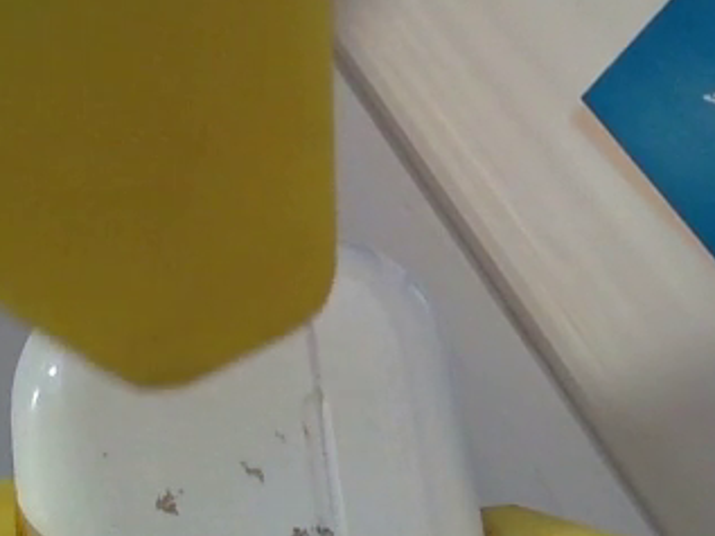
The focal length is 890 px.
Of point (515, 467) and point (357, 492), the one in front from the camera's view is point (357, 492).
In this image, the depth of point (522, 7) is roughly 64 cm.
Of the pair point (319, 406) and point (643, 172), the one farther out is point (643, 172).
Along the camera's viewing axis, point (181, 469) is 8 cm out.
